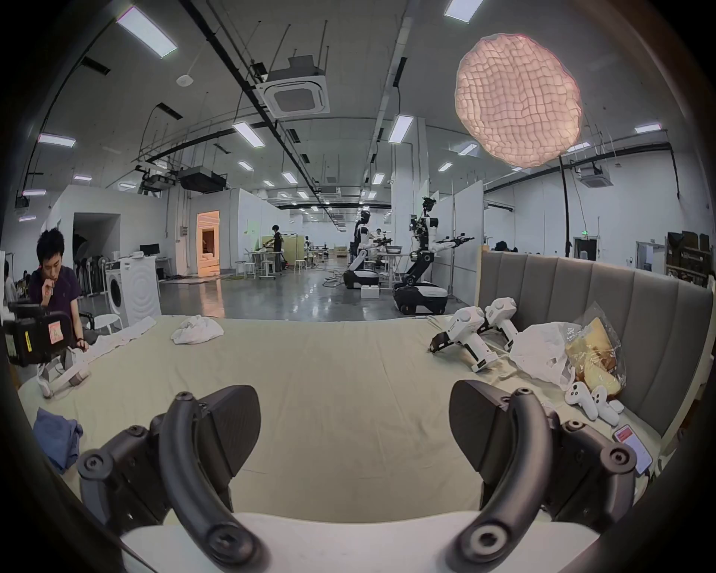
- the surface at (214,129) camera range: 153.9 in
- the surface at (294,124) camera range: 203.6 in
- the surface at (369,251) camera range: 166.6 in
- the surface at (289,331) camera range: 34.8 in
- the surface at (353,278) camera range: 163.7 in
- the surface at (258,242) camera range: 265.7 in
